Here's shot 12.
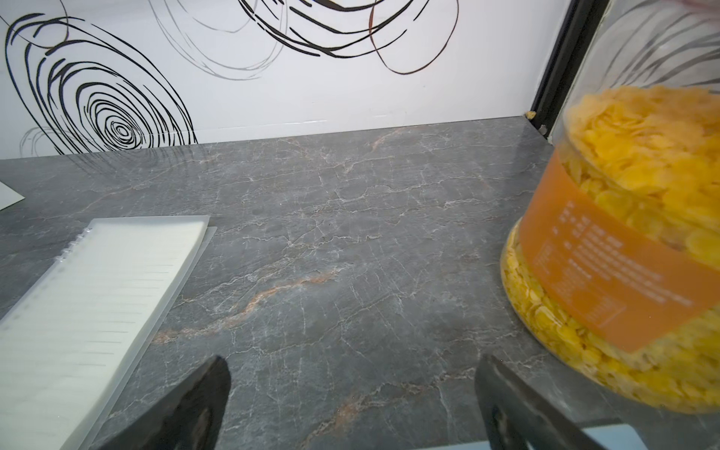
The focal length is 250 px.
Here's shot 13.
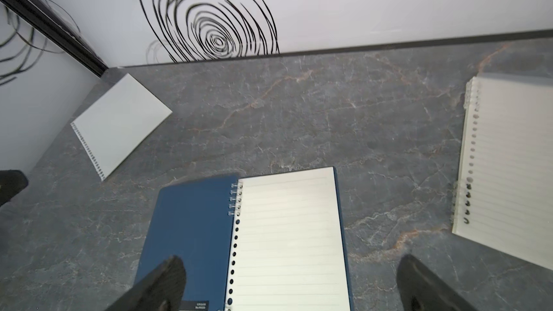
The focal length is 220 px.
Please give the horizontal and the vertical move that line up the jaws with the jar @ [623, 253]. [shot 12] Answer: 0.115 m right / 0.029 m up
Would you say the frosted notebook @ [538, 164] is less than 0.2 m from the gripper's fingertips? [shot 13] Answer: No
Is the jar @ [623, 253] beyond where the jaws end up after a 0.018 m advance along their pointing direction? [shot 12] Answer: Yes
